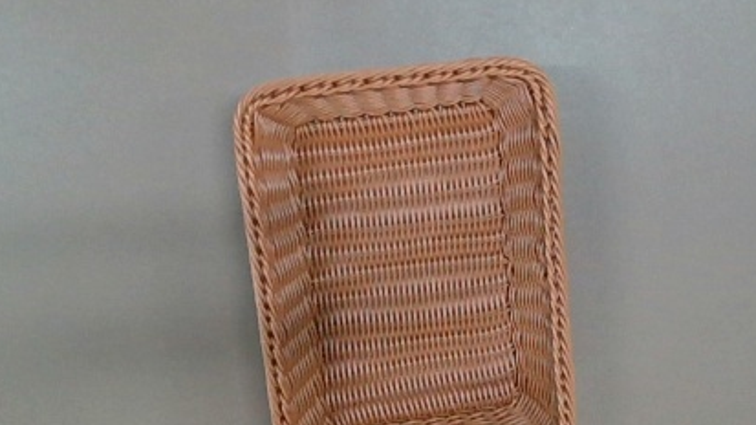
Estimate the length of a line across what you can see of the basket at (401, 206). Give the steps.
Actual size ≈ 24.2 cm
Opposite edges: (256, 294), (562, 263)
Size in pixels = sqrt((562 - 256)^2 + (294 - 263)^2) = 308 px
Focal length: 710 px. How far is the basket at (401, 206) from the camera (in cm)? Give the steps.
Depth = focal length * actual size / size in pixels = 710 * 24.2 / 308 = 55.8 cm
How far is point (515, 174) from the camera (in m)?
0.584
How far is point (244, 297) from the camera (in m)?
0.616
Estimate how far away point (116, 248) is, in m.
0.606
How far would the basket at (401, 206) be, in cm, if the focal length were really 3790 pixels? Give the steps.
Depth = focal length * actual size / size in pixels = 3790 * 24.2 / 308 = 297.8 cm
